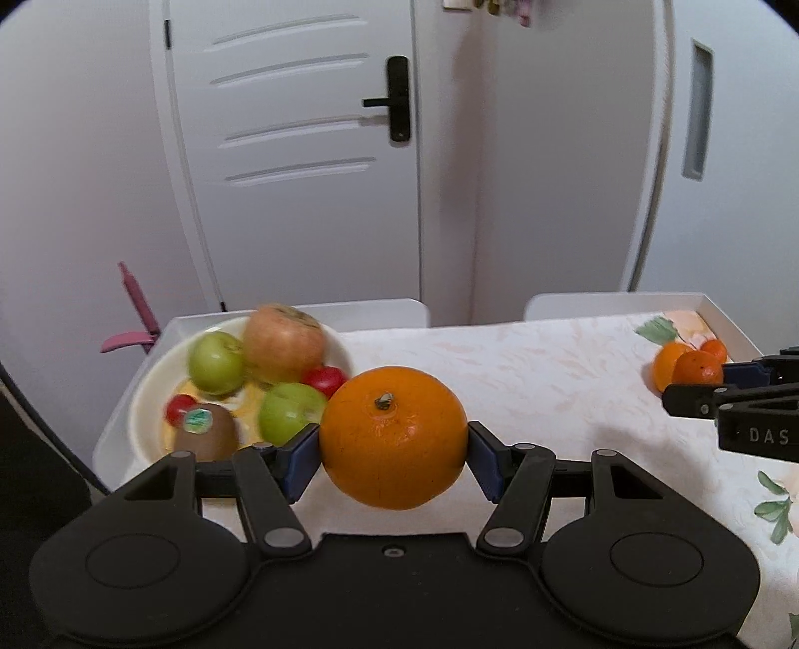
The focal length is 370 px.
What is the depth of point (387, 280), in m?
1.32
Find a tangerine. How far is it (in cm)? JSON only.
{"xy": [392, 429], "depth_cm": 12.3}
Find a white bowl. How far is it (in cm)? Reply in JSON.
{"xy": [156, 388], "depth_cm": 28.7}
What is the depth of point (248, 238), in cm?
118.5
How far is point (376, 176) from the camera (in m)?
1.08
